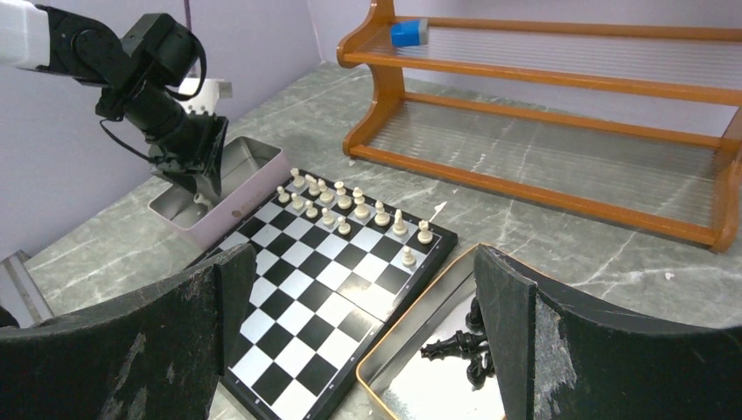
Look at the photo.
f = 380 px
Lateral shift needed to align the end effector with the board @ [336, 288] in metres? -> Left 0.042m
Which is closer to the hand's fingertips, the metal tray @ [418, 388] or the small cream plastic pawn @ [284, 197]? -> The metal tray
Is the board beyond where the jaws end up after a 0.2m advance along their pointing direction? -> No
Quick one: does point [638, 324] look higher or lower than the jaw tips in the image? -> Lower
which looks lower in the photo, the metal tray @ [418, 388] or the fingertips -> The metal tray @ [418, 388]
